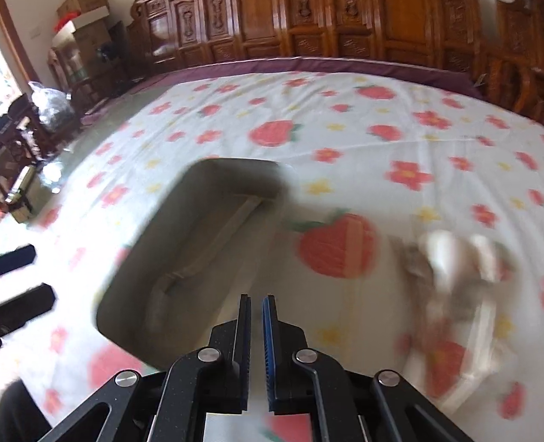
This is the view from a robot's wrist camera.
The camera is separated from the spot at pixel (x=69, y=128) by 131.4 cm.
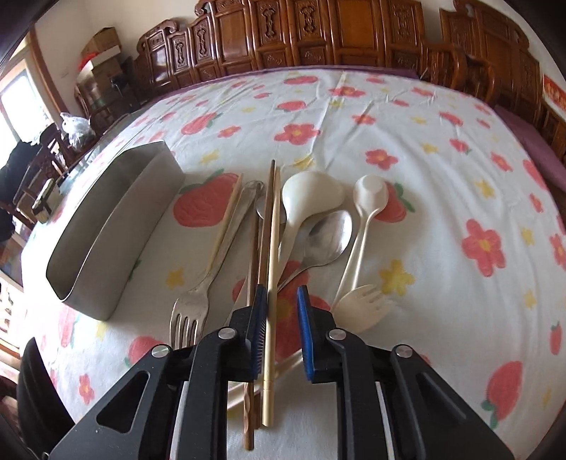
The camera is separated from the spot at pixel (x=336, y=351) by 7.2 cm.
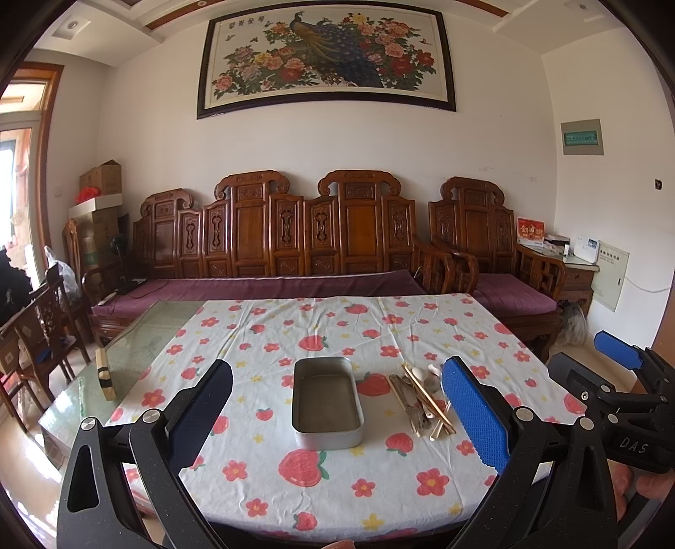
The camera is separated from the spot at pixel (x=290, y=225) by 157.6 cm.
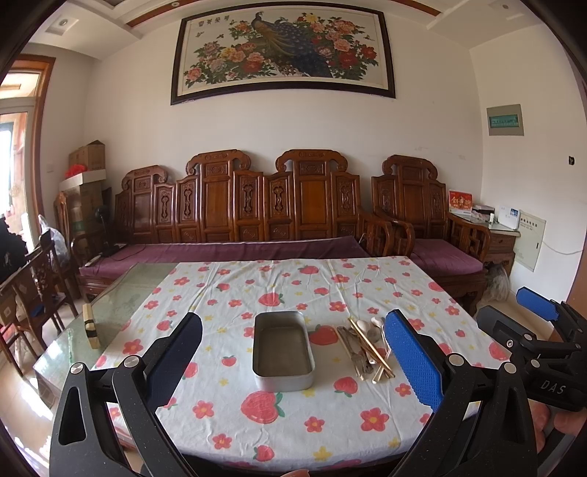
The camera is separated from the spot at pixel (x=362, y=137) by 151.0 cm.
